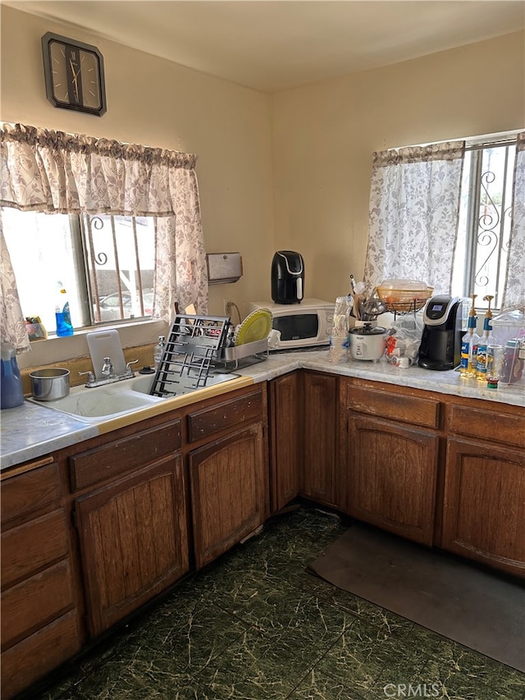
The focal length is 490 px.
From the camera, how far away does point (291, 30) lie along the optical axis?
2168 millimetres

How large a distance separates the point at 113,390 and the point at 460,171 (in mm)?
1988

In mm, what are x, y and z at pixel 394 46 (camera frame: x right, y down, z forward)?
(645, -1478, 2391)

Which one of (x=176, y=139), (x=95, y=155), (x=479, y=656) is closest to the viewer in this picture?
(x=479, y=656)

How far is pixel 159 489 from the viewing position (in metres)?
1.92

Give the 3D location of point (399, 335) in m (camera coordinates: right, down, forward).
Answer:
(0.69, -0.07, 2.46)

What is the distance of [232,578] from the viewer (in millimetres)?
2160

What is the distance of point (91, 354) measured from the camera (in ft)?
7.35

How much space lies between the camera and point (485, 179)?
247cm

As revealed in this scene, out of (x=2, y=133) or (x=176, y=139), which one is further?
(x=176, y=139)

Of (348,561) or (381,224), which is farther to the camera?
(381,224)

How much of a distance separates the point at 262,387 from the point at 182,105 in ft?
5.06

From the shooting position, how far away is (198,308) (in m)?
2.71

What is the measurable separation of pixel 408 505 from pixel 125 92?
7.70ft

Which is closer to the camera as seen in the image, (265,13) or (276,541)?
(265,13)

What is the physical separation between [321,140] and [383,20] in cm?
88

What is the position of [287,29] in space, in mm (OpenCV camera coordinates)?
(110, -1405, 2156)

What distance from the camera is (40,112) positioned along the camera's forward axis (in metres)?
2.01

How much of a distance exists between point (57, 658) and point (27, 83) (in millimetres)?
2136

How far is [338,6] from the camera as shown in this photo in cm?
196

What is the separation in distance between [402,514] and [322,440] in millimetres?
520

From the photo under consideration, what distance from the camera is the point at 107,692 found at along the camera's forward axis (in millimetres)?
1627

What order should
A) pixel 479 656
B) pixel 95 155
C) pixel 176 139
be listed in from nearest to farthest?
pixel 479 656
pixel 95 155
pixel 176 139
